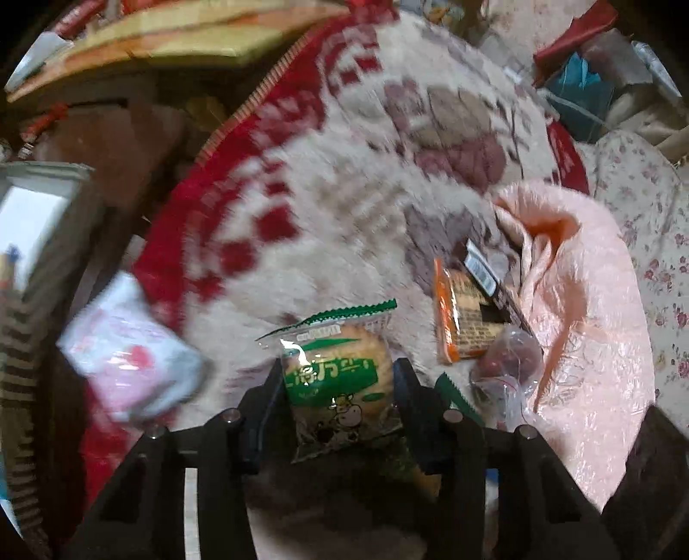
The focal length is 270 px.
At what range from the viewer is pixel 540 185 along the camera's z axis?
0.216 m

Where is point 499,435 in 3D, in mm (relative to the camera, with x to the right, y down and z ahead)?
(53, 46, 68)

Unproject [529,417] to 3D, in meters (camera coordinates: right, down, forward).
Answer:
(0.109, 0.069, 0.112)

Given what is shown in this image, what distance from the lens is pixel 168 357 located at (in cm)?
10.4

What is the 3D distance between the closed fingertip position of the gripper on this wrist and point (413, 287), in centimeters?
7.9

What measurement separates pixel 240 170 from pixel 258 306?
0.360ft

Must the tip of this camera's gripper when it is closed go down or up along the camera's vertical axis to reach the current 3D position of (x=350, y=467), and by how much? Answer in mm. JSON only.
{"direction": "down", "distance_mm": 53}

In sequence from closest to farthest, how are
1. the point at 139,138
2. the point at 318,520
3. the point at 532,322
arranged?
the point at 318,520 < the point at 139,138 < the point at 532,322

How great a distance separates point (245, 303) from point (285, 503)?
0.109m

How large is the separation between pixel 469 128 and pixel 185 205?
0.299 meters

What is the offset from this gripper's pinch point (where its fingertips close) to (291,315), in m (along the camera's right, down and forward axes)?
(-0.027, -0.024, 0.014)

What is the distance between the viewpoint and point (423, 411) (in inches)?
3.17

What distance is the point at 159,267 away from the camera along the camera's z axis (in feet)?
0.446

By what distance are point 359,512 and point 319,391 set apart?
79 mm

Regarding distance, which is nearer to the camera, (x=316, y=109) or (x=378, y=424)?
(x=378, y=424)

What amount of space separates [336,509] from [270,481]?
3.8 cm

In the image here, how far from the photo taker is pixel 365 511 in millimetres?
106

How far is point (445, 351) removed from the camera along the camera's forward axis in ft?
0.502

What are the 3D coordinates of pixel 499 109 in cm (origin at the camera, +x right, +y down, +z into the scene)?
(20.3, -24.0, 22.8)

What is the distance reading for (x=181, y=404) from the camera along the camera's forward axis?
0.354 feet

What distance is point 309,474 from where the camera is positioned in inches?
4.28

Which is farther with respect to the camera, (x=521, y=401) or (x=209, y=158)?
(x=209, y=158)

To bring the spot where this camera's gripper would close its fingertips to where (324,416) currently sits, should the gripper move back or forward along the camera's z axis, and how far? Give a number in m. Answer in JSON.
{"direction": "back", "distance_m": 0.030}

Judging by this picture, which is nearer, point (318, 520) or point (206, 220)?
point (318, 520)

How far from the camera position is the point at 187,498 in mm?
91

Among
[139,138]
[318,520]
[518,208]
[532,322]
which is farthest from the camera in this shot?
[518,208]

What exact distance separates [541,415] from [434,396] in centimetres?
17.4
